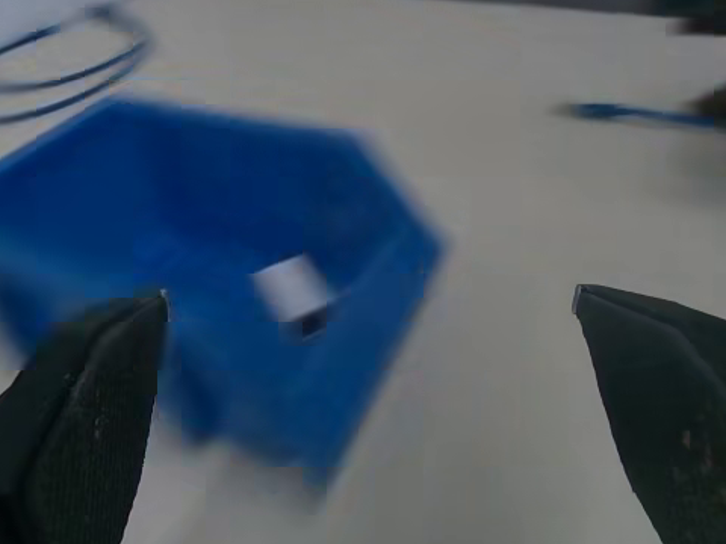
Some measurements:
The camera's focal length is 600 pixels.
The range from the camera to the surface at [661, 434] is 8.0 cm.
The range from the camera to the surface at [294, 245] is 27.9 cm.
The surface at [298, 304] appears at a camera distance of 25.0 cm.
